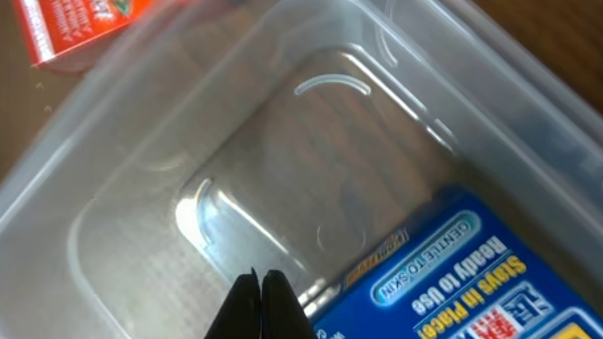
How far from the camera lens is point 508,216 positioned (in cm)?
17.5

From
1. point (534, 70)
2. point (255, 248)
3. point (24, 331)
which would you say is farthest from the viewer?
point (24, 331)

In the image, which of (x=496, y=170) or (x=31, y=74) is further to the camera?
(x=31, y=74)

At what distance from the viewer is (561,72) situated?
168mm

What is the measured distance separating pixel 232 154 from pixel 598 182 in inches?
5.58

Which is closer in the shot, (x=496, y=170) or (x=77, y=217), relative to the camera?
(x=496, y=170)

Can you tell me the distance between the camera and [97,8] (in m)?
0.159

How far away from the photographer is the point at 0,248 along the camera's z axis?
0.682 ft

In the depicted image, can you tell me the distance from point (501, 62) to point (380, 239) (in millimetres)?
83

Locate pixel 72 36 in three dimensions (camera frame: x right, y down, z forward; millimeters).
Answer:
(-92, -53, 161)

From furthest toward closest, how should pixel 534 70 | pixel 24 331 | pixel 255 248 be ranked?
pixel 24 331, pixel 255 248, pixel 534 70

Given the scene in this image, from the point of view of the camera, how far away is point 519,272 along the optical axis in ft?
0.479

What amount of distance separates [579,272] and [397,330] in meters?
0.077

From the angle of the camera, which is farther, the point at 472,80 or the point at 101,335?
the point at 101,335

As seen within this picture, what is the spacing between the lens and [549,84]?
169 millimetres

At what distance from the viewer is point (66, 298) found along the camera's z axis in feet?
0.674

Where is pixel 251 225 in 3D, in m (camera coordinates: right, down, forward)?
(-0.022, 0.025, 0.189)

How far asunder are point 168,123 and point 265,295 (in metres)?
0.128

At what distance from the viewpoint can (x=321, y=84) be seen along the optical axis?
17.9cm

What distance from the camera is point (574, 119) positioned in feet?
0.554

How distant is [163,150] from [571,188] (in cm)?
16.6

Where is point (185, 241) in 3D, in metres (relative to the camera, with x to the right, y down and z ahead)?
(-0.053, 0.033, 0.194)

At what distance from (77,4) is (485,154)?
0.171 m
